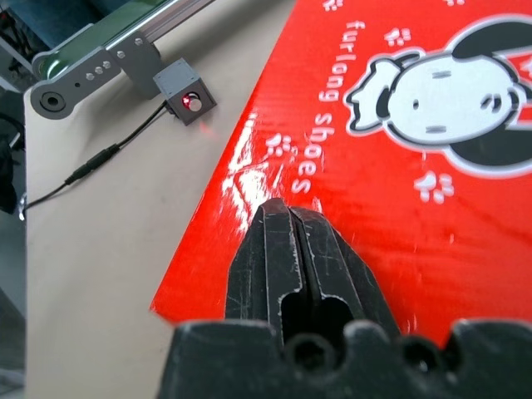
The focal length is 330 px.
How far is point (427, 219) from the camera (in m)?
0.10
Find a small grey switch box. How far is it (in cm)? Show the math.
Pixel: (189, 99)
Edges: (168, 101), (200, 80)
Size in pixels = √((200 − 168)² + (101 − 80)²) = 38 px
Real size ≈ 3.6 cm
Depth = focal length × real size / size in pixels = 330 × 3.6 / 38 = 31.3 cm
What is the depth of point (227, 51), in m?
0.38
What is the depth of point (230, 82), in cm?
33.7
